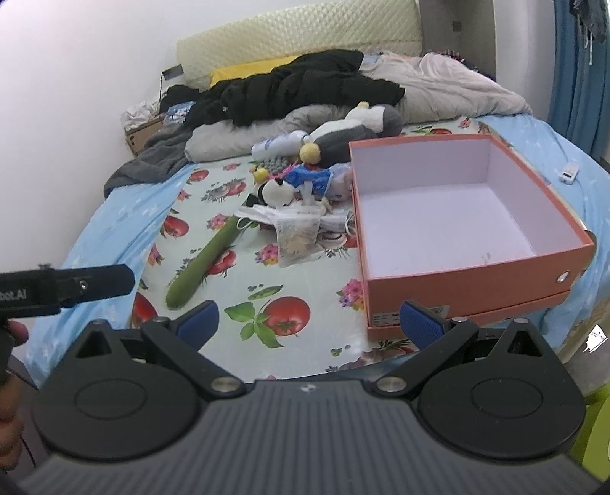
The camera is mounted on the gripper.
Prompt: I need the actual distance from the box at (458, 244) to the bottle at (278, 145), not the on-screen one. In millimetres, please. Tell me briefly.
Response: Approximately 467 millimetres.

Prompt: I need the actual distance from the point at (466, 95) to the long brush at (206, 263), not the on-screen one. In millimetres, please. Tell me briefly.
Response: Approximately 1007 millimetres.

Prompt: I need the actual distance from the point at (109, 163) to the point at (137, 139), not the on-screen one. In millimetres, please. Tell me briefly.
Response: Approximately 300 millimetres.

Prompt: I need the actual distance from the point at (546, 238) to the point at (223, 195), not the on-screen one. In millimetres, please. Tell me briefly.
Response: Approximately 705 millimetres.

Prompt: I need the actual distance from the point at (165, 410) to the point at (461, 70), not the on-screen one. In millimetres, please. Tell me briefly.
Response: Approximately 1528 millimetres.

